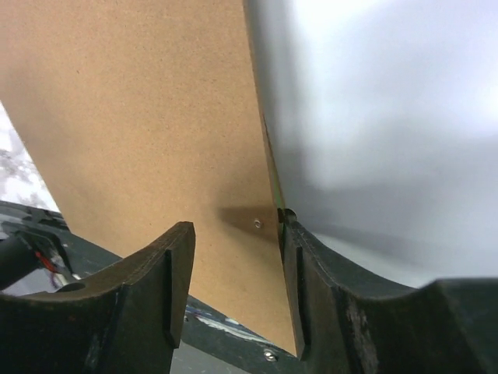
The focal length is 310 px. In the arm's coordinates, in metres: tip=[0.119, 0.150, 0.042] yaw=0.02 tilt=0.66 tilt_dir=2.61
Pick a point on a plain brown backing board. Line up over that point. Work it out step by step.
Plain brown backing board: pixel (128, 99)
Spot straight below the gripper: (252, 216)
Gap right in the image ≈ -0.085 m
Gap up in the image ≈ 0.049 m
Image right, in the arm's axes = (cos(yaw), sin(yaw)) = (cos(0.02), sin(0.02)) = (1.000, 0.020)
Image up, in the arm's axes = (-sin(yaw), cos(yaw)) = (-0.020, 1.000)
Move = gap right × image right + gap up × image up = -0.085 × (1.000, 0.020) + 0.049 × (-0.020, 1.000) = (-0.086, 0.047) m
New position = tip + move = (0.119, 0.150) + (-0.086, 0.047) = (0.033, 0.197) m
Distance to move = √((-0.086)² + 0.047²) = 0.098 m
Lined up before the move (within 0.02 m)? 0.098 ≥ 0.02, so no
